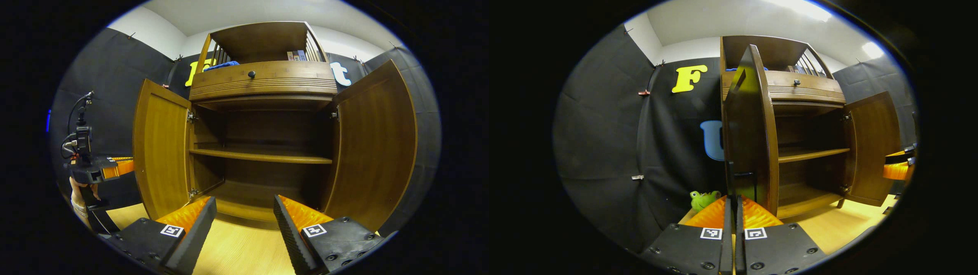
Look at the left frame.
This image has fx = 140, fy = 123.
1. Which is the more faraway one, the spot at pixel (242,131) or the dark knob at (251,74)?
the spot at pixel (242,131)
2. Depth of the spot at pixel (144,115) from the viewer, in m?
approx. 0.285 meters
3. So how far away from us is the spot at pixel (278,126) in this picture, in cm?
approx. 75.9 centimeters
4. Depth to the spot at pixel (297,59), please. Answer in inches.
approx. 23.4 inches
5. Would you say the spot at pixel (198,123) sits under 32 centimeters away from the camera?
no
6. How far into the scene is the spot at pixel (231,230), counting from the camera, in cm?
approx. 43.5 centimeters
